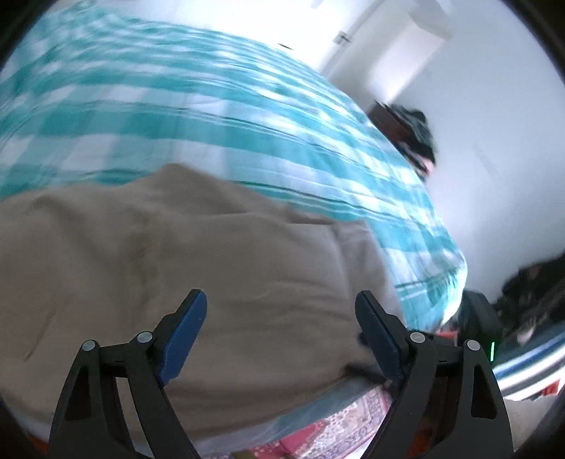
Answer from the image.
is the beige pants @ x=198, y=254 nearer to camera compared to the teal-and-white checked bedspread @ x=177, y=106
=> Yes.
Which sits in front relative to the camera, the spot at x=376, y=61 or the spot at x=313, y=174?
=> spot at x=313, y=174
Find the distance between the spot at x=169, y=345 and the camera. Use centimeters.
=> 6.7
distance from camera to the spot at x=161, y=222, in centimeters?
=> 19.2
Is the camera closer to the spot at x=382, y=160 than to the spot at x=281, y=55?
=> Yes.
